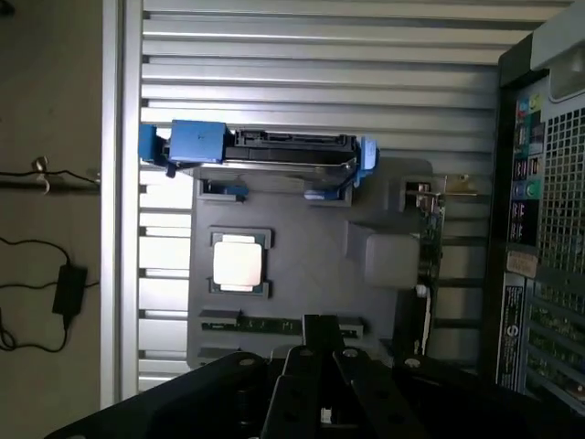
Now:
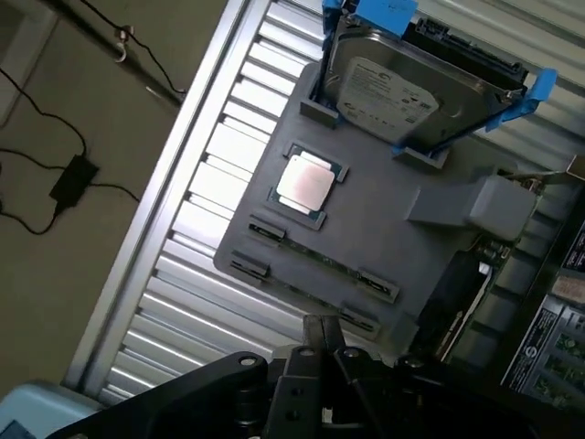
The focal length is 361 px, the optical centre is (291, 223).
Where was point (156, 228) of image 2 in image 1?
[125, 352]
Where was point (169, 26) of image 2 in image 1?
[96, 113]
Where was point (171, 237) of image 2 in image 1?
[142, 356]
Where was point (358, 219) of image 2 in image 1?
[302, 274]
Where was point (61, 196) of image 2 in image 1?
[64, 308]
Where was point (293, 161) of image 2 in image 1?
[218, 248]
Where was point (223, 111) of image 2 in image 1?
[140, 224]
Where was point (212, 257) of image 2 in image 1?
[185, 359]
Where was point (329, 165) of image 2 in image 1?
[252, 239]
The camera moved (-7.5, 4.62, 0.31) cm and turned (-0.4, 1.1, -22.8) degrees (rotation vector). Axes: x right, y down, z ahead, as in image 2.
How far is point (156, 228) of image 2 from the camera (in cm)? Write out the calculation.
Same point in image 1: (125, 352)
Lens distortion: small
Without the rotation = (125, 352) rotated by (0.4, -1.1, 22.8) degrees = (80, 274)
Disparity in x = 80 - 156 = -76 px
Pixels from centre = 80 - 291 = -211 px
Depth = (focal length * move right - pixels from centre * move ahead) / disparity = (361 * (-7.5) - (-211) * 0.31) / (-76) = (-2707.5 - (-65.41)) / (-76) = -2642.09 / (-76) = 34.8 cm
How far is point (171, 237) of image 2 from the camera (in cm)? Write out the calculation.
Same point in image 1: (142, 356)
Lens distortion: small
Without the rotation = (142, 356) rotated by (0.4, -1.1, 22.8) degrees = (94, 285)
Disparity in x = 94 - 171 = -77 px
Pixels from centre = 94 - 291 = -197 px
Depth = (focal length * move right - pixels from centre * move ahead) / disparity = (361 * (-7.5) - (-197) * 0.31) / (-77) = (-2707.5 - (-61.07)) / (-77) = -2646.43 / (-77) = 34.4 cm
